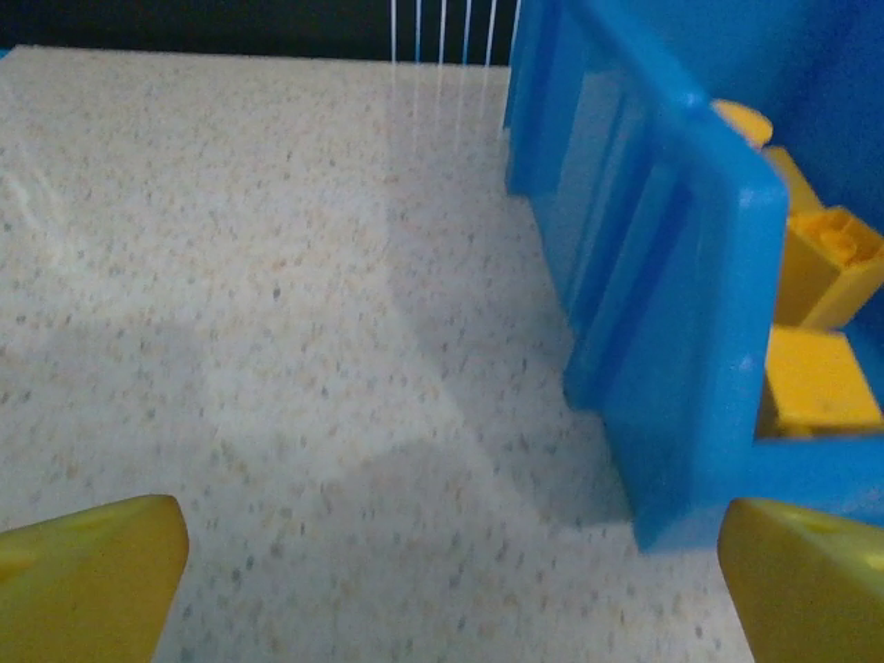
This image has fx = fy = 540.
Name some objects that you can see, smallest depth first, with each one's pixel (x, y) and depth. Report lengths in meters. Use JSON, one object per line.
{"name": "blue plastic bin", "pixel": [662, 229], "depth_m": 0.128}
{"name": "yellow toy block", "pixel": [814, 381], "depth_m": 0.168}
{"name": "yellow toy block", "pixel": [833, 261], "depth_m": 0.194}
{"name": "yellow toy block", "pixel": [803, 199], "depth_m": 0.241}

